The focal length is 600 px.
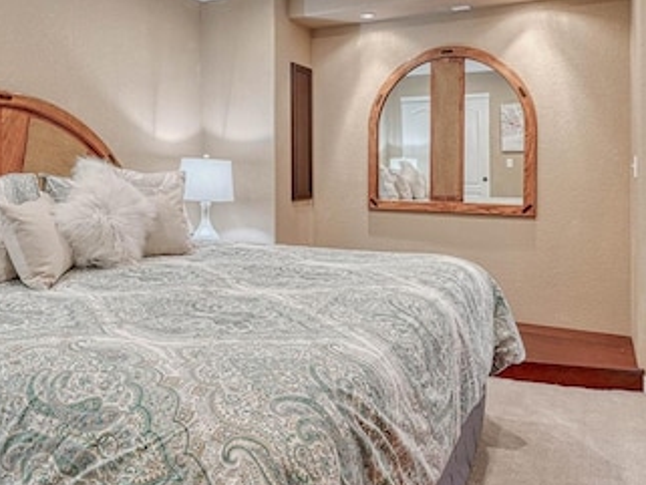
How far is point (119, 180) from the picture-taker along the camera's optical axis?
289 cm

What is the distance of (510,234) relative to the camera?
448cm

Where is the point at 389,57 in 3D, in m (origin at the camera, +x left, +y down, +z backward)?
(-0.51, -1.46, -4.67)

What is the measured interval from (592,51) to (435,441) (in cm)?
337

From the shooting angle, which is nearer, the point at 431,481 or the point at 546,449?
the point at 431,481

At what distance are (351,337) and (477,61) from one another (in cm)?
342

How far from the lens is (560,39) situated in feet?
13.8

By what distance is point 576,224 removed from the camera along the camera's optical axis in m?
4.29

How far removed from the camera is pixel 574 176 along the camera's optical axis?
14.0 feet

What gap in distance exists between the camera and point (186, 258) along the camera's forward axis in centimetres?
287

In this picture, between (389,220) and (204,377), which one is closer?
(204,377)

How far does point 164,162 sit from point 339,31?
183cm

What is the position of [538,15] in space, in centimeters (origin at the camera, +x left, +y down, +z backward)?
(-148, -159, -423)

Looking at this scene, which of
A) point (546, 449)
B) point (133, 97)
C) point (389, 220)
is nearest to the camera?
point (546, 449)

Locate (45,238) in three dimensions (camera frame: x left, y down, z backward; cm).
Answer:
(108, -2, -222)

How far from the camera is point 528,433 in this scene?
9.85ft

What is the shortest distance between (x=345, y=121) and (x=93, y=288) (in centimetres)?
310

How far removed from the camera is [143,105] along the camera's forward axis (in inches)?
154

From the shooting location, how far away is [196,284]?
222 cm

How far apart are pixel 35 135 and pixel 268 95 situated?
178 cm

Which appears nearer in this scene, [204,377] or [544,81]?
[204,377]

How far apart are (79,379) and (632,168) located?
11.7 ft

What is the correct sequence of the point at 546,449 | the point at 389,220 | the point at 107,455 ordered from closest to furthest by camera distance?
the point at 107,455, the point at 546,449, the point at 389,220
